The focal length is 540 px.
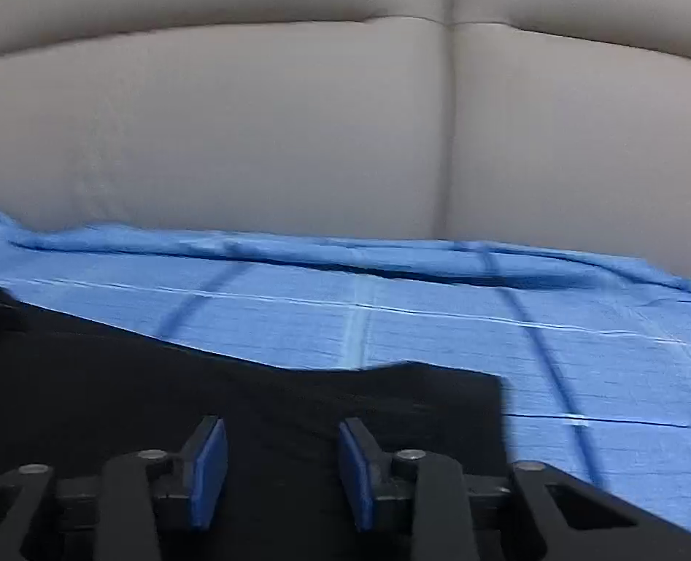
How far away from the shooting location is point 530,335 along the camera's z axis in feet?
1.074

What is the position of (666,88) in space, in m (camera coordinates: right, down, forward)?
(0.321, -0.189, 0.448)

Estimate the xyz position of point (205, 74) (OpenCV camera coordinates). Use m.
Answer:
(-0.137, -0.209, 0.509)

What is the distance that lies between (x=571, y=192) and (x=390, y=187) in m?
0.171

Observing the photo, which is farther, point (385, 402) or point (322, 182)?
point (322, 182)

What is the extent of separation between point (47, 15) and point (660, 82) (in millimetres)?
703

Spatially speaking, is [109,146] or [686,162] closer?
[686,162]

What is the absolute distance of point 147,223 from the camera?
51.8cm

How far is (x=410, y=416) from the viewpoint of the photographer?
6.28 inches

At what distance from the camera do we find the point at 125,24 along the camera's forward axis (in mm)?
546

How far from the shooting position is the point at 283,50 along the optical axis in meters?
0.511

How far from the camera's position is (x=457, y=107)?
0.507 m

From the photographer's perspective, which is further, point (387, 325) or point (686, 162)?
point (686, 162)

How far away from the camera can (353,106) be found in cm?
50.1

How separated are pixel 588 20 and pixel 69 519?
58.4 cm

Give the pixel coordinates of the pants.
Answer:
(166, 403)

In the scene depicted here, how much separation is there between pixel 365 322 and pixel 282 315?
51 mm

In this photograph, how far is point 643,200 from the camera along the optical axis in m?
0.452
